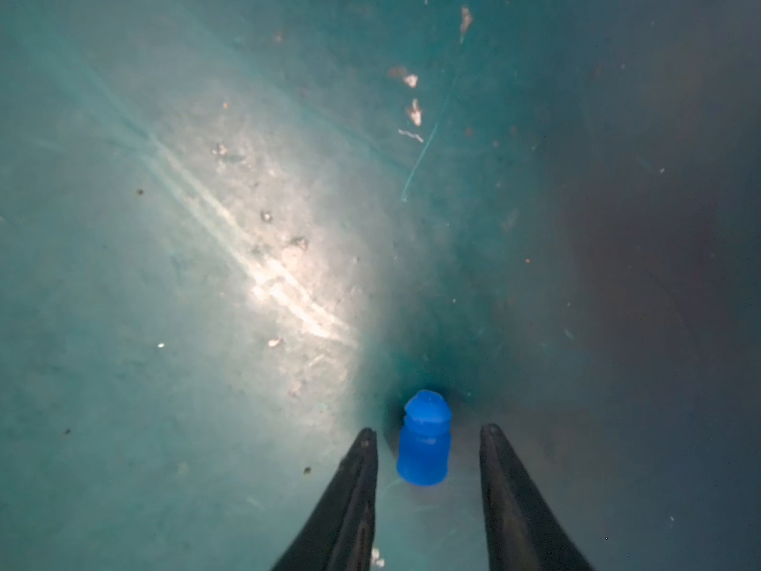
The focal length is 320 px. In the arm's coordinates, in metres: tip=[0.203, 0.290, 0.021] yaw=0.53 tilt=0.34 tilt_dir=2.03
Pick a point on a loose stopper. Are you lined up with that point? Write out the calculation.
Loose stopper: at (422, 441)
Going straight down, the gripper lands at: (423, 449)
Offset right in the picture ≈ -0.001 m
Offset up in the picture ≈ 0.004 m
Picture right, in the arm's axes = (cos(yaw), sin(yaw)) = (cos(0.53), sin(0.53)) = (0.863, 0.506)
Picture up, in the arm's axes = (-sin(yaw), cos(yaw)) = (-0.506, 0.863)
Move = offset right × picture right + offset up × picture up = -0.001 × (0.863, 0.506) + 0.004 × (-0.506, 0.863) = (-0.003, 0.003) m
New position = tip + move = (0.203, 0.290) + (-0.003, 0.003) = (0.200, 0.293) m
Distance to move = √((-0.003)² + 0.003²) = 0.004 m
Lined up (within 0.02 m)? 0.004 < 0.02, so yes
